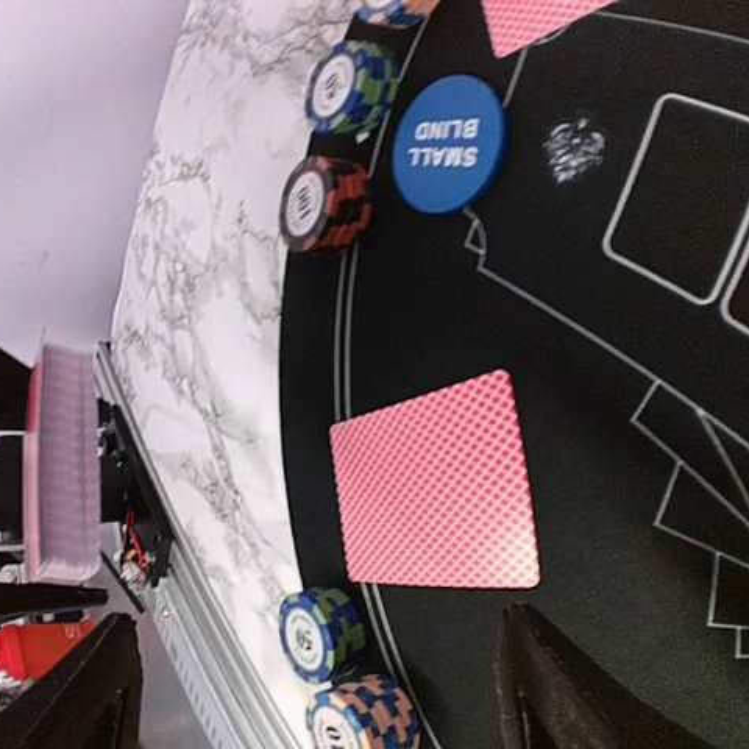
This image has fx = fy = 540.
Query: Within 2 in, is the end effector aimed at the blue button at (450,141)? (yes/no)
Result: no
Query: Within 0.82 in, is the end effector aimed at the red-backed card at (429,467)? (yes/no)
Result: no
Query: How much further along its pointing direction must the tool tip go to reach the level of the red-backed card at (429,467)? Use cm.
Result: About 7.8 cm, forward only.
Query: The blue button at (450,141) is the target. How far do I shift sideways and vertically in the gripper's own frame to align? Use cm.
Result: It's 4.3 cm to the right and 8.4 cm up.
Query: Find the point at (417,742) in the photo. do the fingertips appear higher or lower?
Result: The fingertips are higher in the photo.
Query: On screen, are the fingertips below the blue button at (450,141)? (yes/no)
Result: Yes.
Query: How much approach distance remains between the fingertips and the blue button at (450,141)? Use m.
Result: Estimated 0.114 m.
